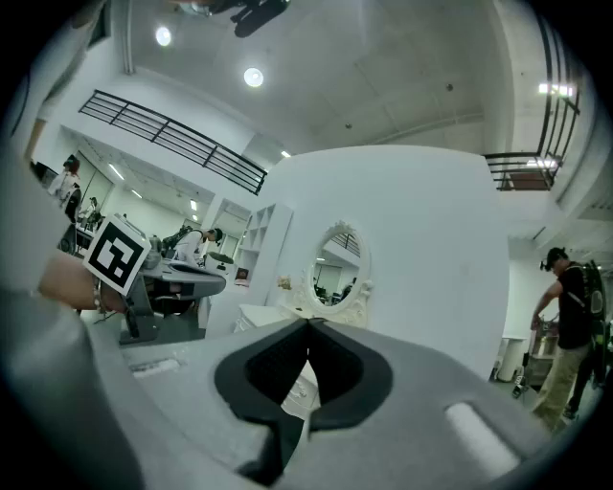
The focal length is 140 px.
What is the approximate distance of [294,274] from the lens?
4.619 ft

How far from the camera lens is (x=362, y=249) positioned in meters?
0.937

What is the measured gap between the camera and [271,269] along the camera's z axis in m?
1.650

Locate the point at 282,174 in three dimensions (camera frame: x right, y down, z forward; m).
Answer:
(-0.549, -1.491, 2.887)

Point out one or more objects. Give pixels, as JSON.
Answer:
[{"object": "mirror", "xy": [336, 267]}]

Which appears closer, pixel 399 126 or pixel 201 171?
pixel 201 171

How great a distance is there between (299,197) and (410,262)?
158.5cm

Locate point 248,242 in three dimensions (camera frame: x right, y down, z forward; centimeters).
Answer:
(-85.7, -2.7, 200.7)

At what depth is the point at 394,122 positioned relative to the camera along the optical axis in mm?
3223

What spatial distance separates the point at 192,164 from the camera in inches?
104.12

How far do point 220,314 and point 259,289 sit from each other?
19.17 inches

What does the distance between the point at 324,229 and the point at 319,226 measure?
0.077m

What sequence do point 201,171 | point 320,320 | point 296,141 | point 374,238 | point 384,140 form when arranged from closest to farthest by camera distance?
point 320,320 < point 374,238 < point 201,171 < point 384,140 < point 296,141

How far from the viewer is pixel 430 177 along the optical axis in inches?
30.11

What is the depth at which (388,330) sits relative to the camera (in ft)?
2.207

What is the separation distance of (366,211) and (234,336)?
1.160 m

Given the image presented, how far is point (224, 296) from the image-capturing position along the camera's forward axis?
1.312 metres

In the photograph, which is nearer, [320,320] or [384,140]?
[320,320]
